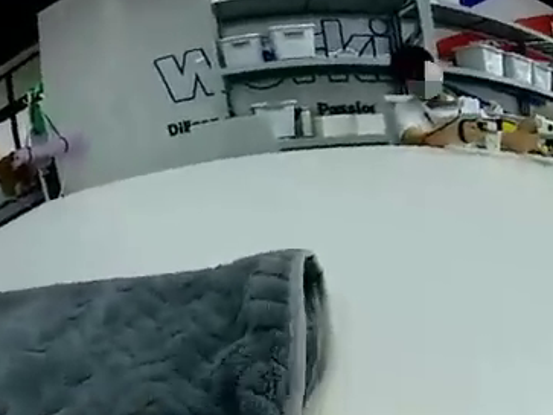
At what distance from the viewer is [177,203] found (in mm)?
570

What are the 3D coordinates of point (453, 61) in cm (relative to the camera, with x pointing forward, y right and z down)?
(244.2, 159.5, -144.2)

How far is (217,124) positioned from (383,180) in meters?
1.19

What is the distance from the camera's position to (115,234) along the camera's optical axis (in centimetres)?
44.6

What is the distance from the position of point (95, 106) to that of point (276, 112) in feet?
5.39

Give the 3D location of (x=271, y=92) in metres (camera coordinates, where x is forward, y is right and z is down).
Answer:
(2.618, -0.035, -0.990)

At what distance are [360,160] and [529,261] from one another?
1.963ft

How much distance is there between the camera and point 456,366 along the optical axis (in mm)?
135

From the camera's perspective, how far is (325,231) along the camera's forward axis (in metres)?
0.35

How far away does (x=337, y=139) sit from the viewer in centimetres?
214.9

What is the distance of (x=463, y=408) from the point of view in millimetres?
109

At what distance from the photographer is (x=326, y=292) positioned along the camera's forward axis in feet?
0.74

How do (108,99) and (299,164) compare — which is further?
(108,99)

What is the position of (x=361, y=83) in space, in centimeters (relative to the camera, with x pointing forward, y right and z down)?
(261.2, 73.2, -111.9)

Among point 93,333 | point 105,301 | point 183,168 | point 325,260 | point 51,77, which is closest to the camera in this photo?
point 93,333

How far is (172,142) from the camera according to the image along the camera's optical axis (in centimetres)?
270.4

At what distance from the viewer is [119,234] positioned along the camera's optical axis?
44.2 cm

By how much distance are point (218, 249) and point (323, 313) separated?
160 millimetres

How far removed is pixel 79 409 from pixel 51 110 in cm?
319.3

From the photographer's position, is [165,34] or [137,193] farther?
[165,34]

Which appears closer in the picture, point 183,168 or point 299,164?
point 299,164

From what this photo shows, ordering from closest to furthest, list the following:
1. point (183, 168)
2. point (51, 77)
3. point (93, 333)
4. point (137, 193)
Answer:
point (93, 333) < point (137, 193) < point (183, 168) < point (51, 77)

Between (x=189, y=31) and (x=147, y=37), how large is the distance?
0.38 m
